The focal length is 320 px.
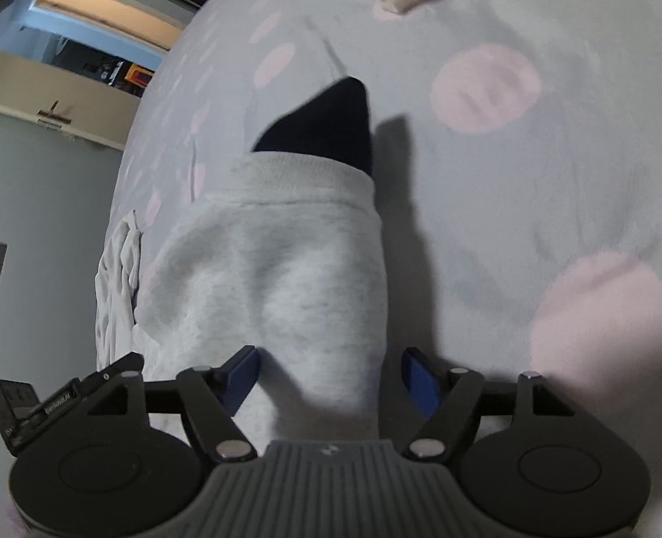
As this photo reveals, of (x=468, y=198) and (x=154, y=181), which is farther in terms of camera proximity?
(x=154, y=181)

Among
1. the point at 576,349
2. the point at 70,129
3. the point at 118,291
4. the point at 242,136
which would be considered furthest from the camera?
the point at 70,129

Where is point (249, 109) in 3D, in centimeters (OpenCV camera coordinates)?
(-8.7, -17.1, 31.4)

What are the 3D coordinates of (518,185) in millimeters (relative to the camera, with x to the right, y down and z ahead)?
(84, -37, 126)

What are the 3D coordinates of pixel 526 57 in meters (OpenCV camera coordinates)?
(0.109, -0.118, 0.130)

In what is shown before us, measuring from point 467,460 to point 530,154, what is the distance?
132 mm

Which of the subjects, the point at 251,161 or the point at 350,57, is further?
the point at 350,57

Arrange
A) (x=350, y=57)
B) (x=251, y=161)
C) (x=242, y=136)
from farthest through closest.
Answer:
(x=242, y=136)
(x=350, y=57)
(x=251, y=161)

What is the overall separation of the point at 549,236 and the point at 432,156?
0.239 feet

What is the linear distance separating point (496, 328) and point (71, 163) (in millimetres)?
2165

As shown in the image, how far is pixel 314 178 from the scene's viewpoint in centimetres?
13.0

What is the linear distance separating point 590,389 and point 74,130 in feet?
7.716

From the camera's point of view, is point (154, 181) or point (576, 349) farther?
point (154, 181)

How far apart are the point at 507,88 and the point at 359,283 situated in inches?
5.16

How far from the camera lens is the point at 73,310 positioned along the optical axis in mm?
1266

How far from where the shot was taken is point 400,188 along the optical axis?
0.549 ft

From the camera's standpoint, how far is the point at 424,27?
0.586ft

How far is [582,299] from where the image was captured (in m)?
0.101

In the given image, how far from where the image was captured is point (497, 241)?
0.129m

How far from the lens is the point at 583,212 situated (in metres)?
0.105

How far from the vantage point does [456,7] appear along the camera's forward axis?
166mm

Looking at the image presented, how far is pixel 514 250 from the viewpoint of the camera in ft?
0.404
